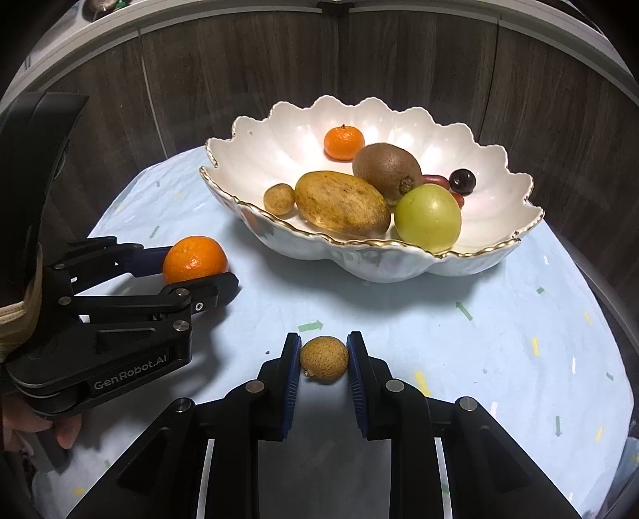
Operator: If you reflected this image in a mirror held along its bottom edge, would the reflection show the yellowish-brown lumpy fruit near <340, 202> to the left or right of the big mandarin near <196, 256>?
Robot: right
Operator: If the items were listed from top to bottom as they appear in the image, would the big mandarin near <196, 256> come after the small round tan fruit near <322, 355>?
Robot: no
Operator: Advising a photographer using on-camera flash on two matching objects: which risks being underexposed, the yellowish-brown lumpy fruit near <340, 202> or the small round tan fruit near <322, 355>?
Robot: the yellowish-brown lumpy fruit
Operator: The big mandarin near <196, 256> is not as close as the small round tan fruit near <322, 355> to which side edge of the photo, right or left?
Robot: right
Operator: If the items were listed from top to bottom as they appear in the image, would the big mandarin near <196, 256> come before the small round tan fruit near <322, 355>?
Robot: yes
